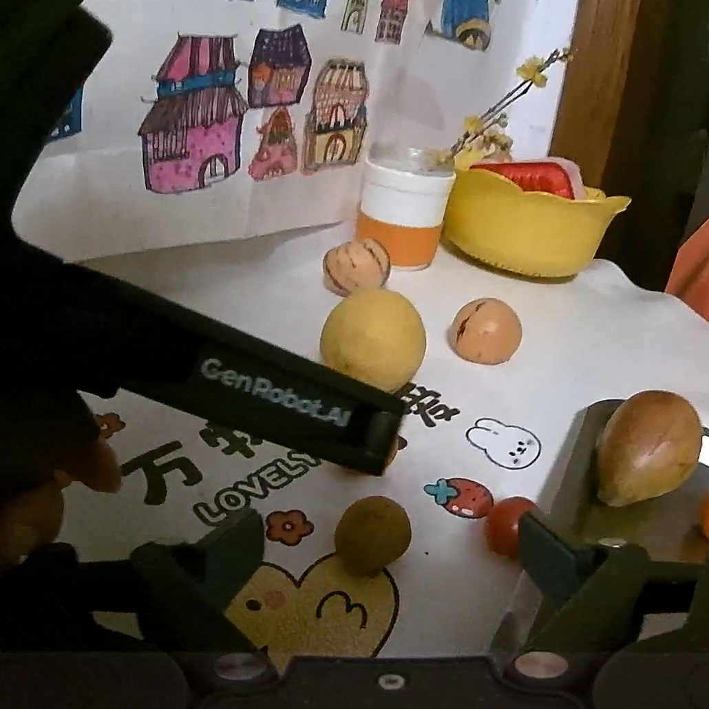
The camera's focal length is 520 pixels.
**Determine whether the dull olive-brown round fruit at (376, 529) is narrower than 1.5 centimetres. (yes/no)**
No.

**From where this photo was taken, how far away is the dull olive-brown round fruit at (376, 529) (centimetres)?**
Approx. 17.8 centimetres.

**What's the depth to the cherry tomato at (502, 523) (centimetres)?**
Approx. 19.8 centimetres.

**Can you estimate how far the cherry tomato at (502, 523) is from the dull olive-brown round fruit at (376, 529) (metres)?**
Approx. 0.054 metres.

